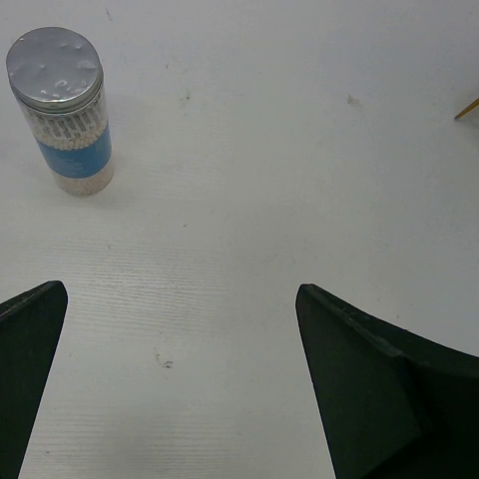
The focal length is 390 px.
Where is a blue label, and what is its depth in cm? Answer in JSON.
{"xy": [72, 164], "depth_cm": 30.8}
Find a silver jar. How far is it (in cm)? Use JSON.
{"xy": [54, 67], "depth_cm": 23.8}
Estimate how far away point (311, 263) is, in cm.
38.7
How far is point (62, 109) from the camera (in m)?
0.240
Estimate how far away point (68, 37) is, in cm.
24.4
